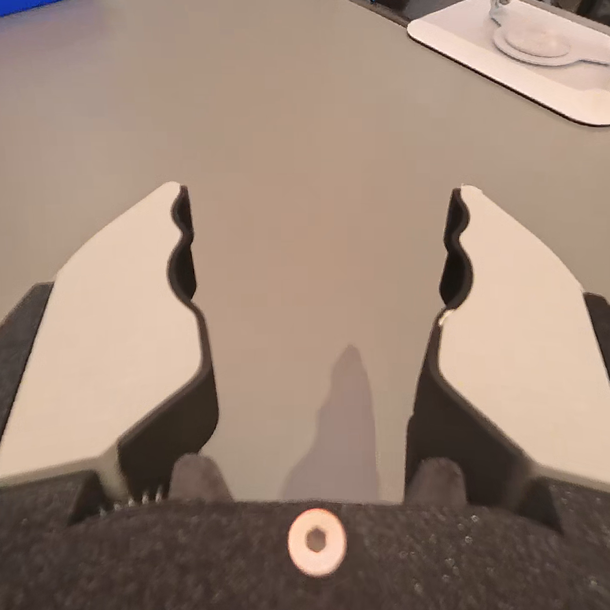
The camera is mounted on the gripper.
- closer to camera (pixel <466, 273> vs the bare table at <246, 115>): pixel <466, 273>
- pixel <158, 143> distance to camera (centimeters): 34.0
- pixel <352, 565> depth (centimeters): 5.3
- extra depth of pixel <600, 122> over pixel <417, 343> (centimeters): 9.5
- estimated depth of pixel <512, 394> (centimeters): 7.2
